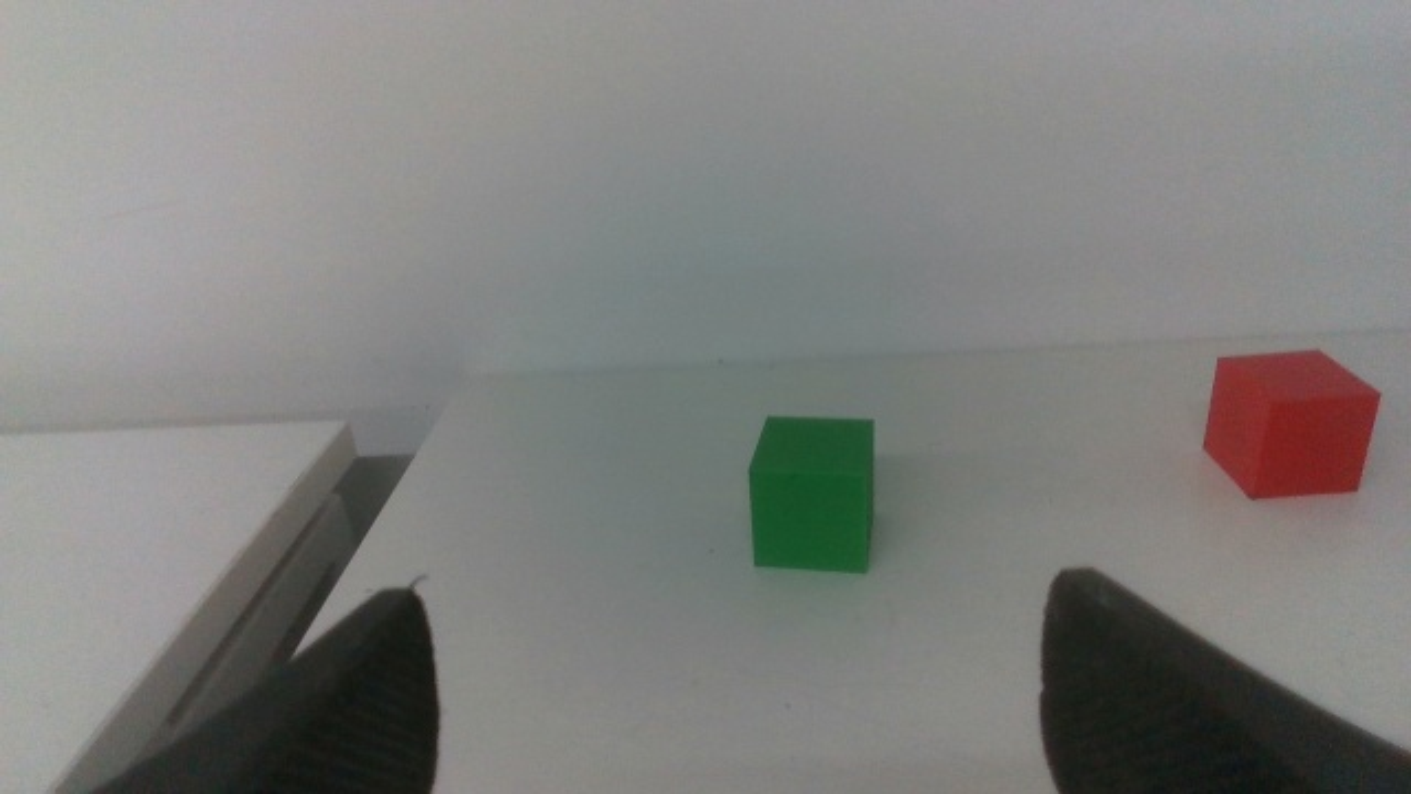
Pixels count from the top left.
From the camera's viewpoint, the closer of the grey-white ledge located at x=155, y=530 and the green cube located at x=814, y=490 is the green cube.
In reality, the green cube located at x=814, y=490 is 5.2 cm wide.
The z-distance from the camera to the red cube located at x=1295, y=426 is 45.7 cm.
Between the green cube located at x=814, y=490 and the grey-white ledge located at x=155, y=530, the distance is 34.0 cm.
